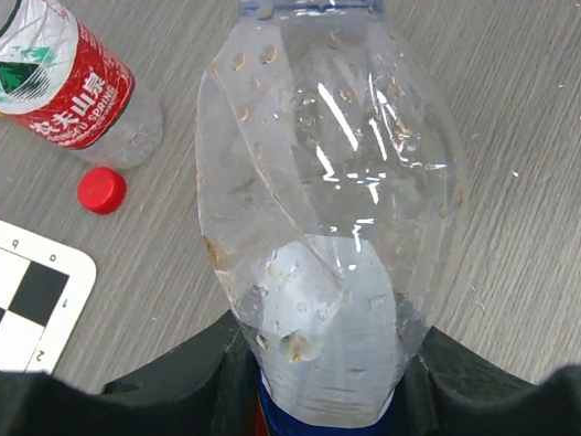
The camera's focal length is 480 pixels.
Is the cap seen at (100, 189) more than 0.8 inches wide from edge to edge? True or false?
true
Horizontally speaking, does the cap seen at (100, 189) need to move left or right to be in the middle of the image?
right
